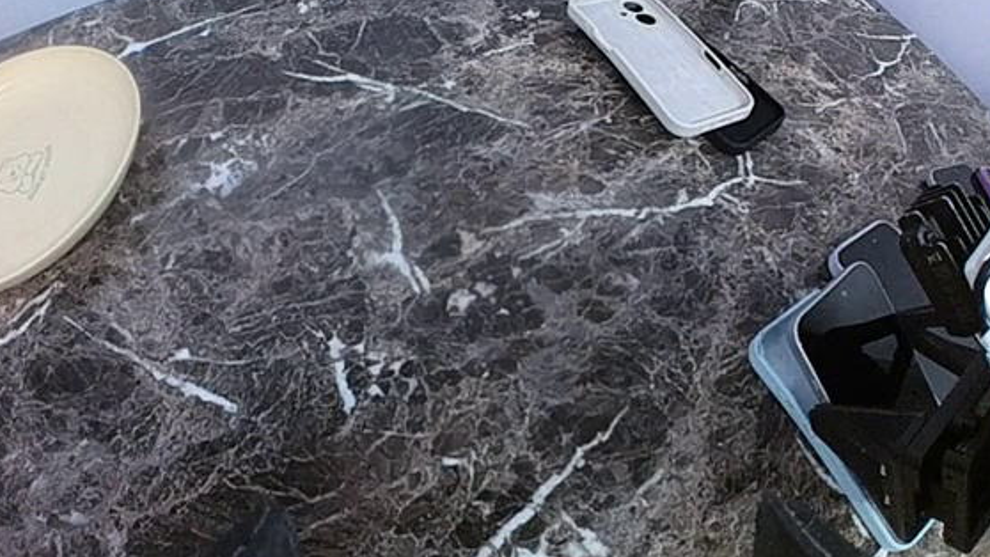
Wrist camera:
### In which direction, right or left, would the beige plate at [48, 119] travel across the frame if it were taken away from the middle? Answer in JSON.
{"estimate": "left"}

### Suppose the image is cut in two down the middle and only the left piece is saved. Is the beige plate at [48, 119] in the saved piece? Answer in JSON.
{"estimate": "yes"}

